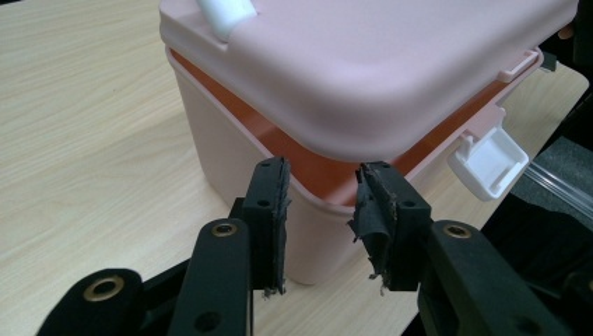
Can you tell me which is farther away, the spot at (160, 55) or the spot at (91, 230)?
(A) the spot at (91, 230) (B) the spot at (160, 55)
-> B
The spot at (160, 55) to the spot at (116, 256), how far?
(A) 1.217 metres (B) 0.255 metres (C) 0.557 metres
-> B
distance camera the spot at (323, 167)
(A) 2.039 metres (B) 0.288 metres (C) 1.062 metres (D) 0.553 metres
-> B
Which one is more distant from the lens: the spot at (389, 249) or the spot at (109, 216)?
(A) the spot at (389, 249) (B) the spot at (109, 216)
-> B
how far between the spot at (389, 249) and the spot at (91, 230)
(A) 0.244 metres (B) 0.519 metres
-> A
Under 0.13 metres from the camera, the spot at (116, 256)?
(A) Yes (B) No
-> B
